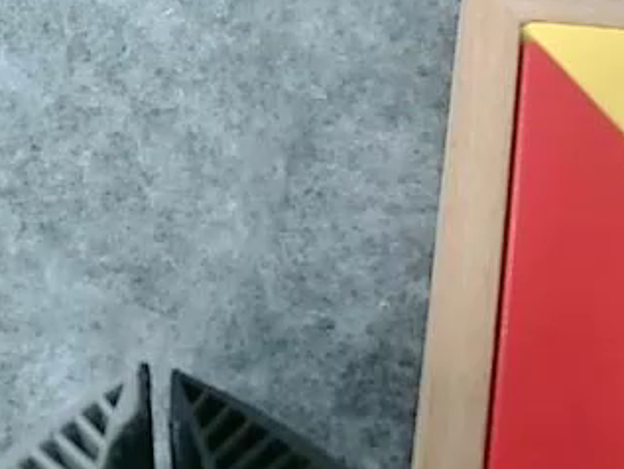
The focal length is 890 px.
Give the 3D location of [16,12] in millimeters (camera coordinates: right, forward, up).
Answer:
(-55, 165, 42)

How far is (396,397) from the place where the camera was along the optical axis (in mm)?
148

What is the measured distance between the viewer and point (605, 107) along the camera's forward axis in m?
0.15

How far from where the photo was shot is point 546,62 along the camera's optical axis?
5.99 inches

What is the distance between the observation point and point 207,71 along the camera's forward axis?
0.527 ft

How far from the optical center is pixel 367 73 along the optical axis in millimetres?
159

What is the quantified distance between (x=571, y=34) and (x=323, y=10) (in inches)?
1.67

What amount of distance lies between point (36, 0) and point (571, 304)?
0.360 ft

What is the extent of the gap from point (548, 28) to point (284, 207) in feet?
0.17

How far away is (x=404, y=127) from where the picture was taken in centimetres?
15.7

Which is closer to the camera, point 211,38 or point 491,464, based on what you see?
point 491,464

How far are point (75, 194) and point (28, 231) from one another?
1.1cm

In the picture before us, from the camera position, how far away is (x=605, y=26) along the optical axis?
0.502 ft

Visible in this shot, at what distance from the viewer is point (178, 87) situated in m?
0.16

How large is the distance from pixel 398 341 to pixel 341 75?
0.05 m

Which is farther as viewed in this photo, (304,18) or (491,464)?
(304,18)

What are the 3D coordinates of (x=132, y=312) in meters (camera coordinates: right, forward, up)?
(-0.032, 0.155, -0.014)

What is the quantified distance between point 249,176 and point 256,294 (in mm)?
21

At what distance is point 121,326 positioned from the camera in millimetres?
154

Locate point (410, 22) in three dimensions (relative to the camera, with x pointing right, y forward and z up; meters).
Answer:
(0.017, 0.160, 0.037)
